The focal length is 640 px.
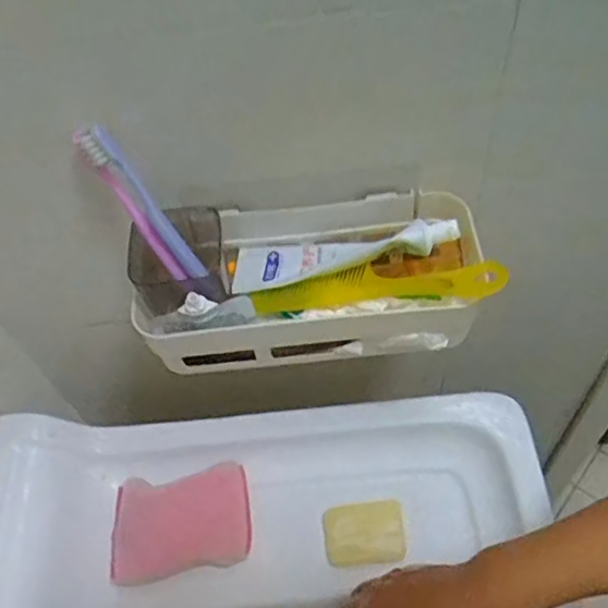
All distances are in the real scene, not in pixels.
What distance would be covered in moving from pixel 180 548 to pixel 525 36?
1.590 ft

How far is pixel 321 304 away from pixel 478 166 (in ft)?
0.544

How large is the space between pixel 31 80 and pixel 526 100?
0.342 metres

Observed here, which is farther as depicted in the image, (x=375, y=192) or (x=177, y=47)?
(x=375, y=192)

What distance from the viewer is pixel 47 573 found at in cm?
53.4

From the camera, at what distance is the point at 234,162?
0.476 m

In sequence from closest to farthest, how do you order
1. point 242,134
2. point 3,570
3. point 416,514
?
point 242,134
point 3,570
point 416,514

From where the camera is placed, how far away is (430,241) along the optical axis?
46.5 centimetres

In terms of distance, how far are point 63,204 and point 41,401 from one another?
0.256 m

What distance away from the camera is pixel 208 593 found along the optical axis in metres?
0.552

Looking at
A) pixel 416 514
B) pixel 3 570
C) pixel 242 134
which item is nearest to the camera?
pixel 242 134

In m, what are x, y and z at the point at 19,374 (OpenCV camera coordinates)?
(-0.280, 0.069, 0.642)

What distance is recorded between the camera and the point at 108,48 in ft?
1.361

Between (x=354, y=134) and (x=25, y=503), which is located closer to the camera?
(x=354, y=134)

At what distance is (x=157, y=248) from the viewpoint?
18.53 inches

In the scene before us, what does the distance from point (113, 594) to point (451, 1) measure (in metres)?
0.512

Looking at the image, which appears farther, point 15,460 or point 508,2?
point 15,460

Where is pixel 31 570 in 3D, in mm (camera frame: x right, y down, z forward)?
(-220, 214, 532)

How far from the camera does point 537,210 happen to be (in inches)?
22.10

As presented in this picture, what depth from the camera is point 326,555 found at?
56.4cm

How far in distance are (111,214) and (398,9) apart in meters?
0.259

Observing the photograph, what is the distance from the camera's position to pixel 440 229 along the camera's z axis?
463mm

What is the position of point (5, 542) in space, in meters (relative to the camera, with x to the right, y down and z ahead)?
(-0.240, 0.192, 0.532)
